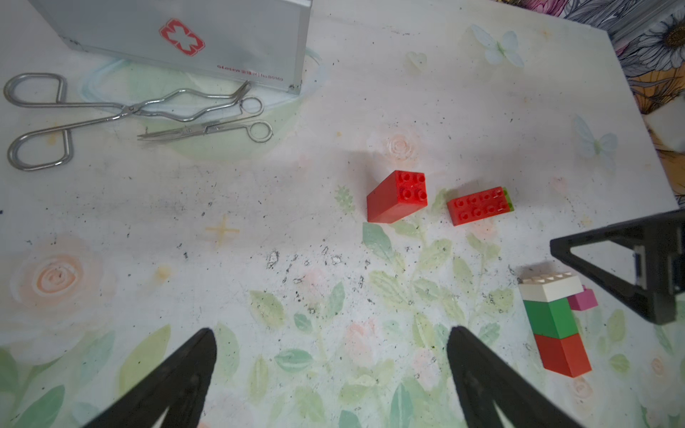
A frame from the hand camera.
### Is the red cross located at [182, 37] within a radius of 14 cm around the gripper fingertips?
no

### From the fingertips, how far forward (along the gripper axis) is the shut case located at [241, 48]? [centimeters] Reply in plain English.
Around 23.5 cm forward.

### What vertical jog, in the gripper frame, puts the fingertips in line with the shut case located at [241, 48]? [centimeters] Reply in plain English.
It's 11.3 cm up.

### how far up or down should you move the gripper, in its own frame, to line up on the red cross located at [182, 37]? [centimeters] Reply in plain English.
Shift 12.2 cm up.

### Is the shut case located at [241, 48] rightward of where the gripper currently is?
no

